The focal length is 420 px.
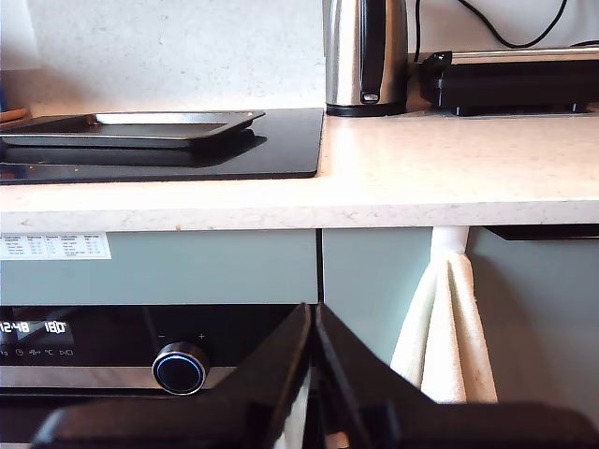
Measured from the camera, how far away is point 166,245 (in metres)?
0.345

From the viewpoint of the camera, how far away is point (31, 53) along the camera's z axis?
3.139 ft

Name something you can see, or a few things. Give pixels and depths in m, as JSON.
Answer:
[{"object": "pale towel", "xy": [448, 327], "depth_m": 0.326}, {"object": "black hob", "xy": [160, 154], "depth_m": 0.482}]

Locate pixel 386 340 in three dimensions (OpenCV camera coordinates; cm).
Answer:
(7.0, 10.0, 36.9)

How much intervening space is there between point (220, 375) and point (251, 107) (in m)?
0.694

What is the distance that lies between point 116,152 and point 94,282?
0.188 metres

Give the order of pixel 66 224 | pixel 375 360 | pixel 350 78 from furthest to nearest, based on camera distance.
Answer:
pixel 350 78 → pixel 66 224 → pixel 375 360

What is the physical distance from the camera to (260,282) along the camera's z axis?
36.0cm

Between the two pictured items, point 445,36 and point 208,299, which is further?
point 445,36

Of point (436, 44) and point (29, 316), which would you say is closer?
point (29, 316)

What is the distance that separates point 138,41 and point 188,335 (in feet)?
2.545

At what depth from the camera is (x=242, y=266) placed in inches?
13.86

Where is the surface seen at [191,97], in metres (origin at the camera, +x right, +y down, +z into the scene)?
(-0.258, -0.289, 0.970)

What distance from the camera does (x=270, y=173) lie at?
0.397 m

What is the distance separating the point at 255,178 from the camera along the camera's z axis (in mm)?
395

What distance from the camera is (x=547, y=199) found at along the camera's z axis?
1.006 feet

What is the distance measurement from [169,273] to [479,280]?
0.260m

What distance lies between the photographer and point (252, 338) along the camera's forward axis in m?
0.398
